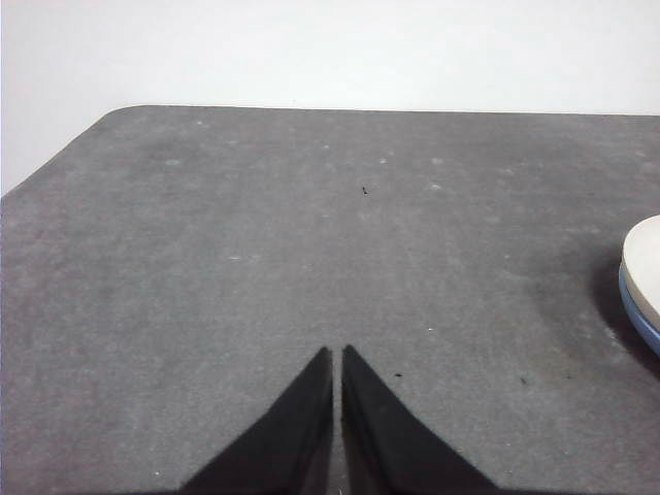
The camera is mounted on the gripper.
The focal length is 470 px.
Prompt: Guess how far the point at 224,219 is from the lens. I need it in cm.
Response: Maybe 41.9 centimeters.

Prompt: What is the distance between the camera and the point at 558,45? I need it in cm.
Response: It's 66.9 centimeters away.

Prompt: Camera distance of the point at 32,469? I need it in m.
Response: Looks like 0.217 meters.

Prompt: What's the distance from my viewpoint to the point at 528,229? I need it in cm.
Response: Around 42.1 centimeters.

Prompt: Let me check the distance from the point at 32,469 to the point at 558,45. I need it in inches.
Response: My estimate is 29.6 inches.

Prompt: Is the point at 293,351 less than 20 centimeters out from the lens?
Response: No.

